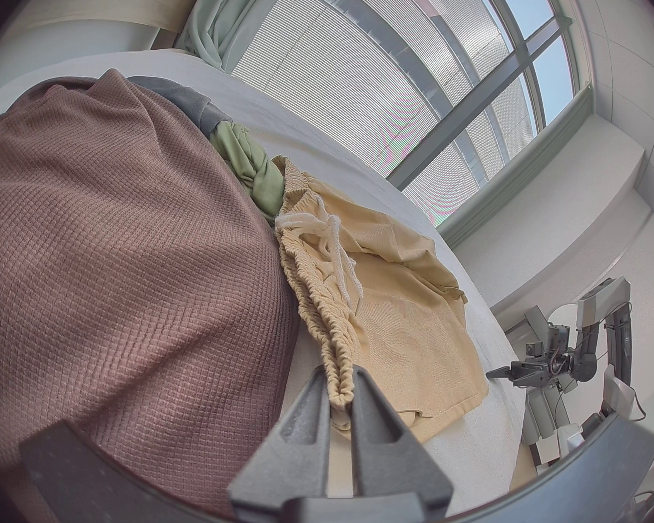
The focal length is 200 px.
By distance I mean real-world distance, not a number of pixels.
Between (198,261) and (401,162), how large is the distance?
162.8 cm

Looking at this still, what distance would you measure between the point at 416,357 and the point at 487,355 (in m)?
0.39

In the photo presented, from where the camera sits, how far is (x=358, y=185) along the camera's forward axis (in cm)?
53.3

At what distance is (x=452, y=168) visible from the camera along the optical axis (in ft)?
4.55

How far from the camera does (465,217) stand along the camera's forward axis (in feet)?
5.50

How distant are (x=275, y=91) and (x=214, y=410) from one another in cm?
127.0

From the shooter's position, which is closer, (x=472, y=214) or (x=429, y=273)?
(x=429, y=273)

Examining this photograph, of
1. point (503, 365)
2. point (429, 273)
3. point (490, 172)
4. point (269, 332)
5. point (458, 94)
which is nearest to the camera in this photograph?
point (269, 332)

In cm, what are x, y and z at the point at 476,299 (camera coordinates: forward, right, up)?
(70.9, 62.7, -16.1)

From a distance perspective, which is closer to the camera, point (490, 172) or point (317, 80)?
point (317, 80)

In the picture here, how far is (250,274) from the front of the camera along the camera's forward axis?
0.335ft

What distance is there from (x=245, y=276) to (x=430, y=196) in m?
1.85

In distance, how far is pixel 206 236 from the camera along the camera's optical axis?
0.309 feet

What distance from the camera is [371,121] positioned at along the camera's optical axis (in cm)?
109.4

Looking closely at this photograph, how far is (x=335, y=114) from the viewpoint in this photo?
102.4 centimetres

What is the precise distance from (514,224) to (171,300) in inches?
97.65

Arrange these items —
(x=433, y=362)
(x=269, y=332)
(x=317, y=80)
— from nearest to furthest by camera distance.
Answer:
(x=269, y=332), (x=433, y=362), (x=317, y=80)

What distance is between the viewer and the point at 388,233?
0.759 feet

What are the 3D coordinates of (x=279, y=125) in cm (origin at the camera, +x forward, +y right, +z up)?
(43.8, -12.2, 34.1)

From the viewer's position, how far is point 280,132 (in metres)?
0.40

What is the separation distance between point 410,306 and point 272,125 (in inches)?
18.64

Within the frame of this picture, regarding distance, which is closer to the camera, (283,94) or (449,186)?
(283,94)

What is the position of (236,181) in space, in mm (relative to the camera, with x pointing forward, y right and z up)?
(152, -75, 66)
